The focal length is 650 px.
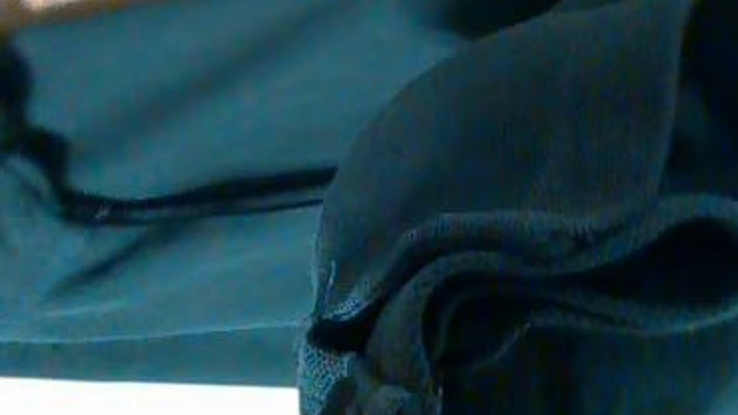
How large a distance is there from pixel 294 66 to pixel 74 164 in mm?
80

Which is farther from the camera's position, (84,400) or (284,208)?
(84,400)

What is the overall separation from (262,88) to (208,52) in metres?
0.02

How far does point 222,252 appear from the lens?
0.708 ft

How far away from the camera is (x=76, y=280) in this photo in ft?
0.72

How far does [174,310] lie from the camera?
0.757 ft

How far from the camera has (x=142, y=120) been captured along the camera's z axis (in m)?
0.21

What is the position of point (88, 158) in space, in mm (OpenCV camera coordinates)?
(-90, -16, 212)

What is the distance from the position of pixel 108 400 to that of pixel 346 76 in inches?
7.20

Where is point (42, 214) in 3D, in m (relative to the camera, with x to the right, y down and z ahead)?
(-0.103, 0.002, 0.210)

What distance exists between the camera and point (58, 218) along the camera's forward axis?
0.21 metres

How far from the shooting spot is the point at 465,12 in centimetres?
18.0

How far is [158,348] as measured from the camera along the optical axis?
256 mm

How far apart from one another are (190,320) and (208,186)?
0.171 feet

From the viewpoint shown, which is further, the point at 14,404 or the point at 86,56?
the point at 14,404

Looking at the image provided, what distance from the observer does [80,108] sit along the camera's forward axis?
0.686 ft

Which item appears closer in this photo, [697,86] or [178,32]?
[697,86]

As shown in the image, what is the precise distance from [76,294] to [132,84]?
0.07 meters

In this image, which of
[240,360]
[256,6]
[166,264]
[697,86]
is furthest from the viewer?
[240,360]

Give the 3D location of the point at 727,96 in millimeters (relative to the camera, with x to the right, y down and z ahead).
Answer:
(73, -22, 127)

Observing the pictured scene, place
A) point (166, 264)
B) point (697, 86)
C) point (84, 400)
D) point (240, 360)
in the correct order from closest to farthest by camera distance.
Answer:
point (697, 86), point (166, 264), point (240, 360), point (84, 400)

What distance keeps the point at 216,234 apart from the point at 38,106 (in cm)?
6.9

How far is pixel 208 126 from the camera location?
0.21m
